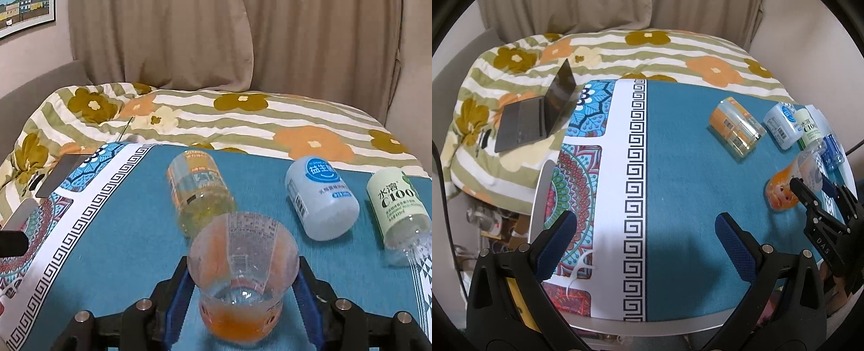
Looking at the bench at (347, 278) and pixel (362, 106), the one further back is pixel (362, 106).
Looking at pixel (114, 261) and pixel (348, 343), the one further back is pixel (114, 261).
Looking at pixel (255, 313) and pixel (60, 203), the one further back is pixel (60, 203).
